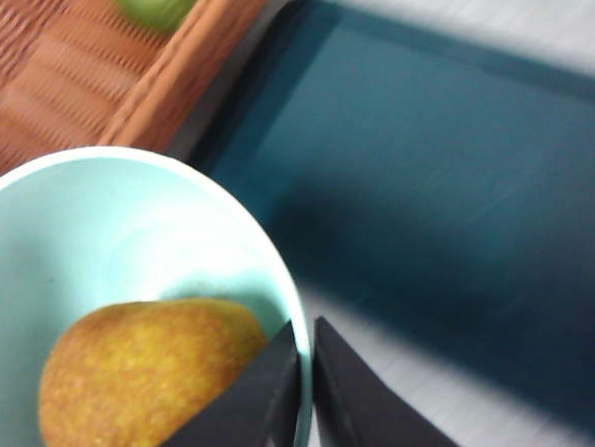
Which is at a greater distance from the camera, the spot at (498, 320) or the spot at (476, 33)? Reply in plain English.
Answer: Out of the spot at (498, 320) and the spot at (476, 33), the one further from the camera is the spot at (476, 33).
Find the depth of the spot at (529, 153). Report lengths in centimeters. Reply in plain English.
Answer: The spot at (529, 153) has a depth from the camera of 22.8 cm.
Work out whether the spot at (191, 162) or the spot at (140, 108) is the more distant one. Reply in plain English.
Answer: Checking the spot at (191, 162) against the spot at (140, 108), the farther from the camera turns out to be the spot at (191, 162).
